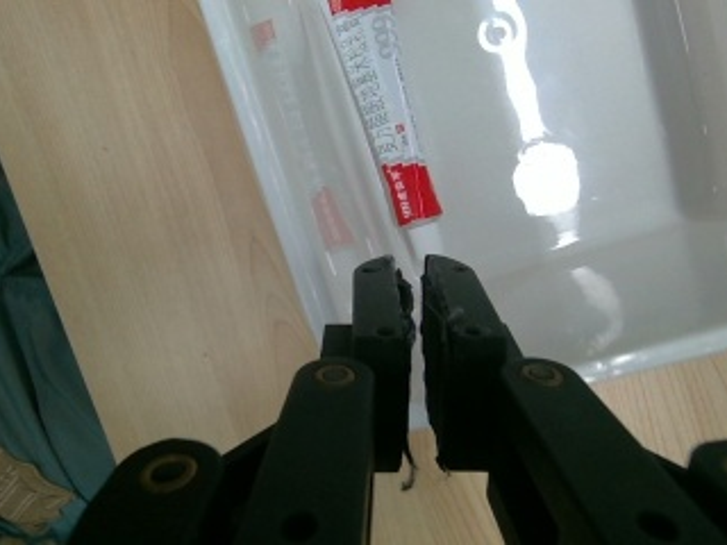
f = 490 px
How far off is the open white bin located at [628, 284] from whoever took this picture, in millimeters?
236 millimeters or so.
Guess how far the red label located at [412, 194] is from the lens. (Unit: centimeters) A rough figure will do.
That's 23 centimeters.
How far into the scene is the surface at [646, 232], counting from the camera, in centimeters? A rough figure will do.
About 23 centimeters.
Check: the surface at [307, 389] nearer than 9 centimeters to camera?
yes
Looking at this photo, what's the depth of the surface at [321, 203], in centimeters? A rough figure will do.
Somewhere near 25 centimeters.
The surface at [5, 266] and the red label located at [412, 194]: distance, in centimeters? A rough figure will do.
My estimate is 32 centimeters.
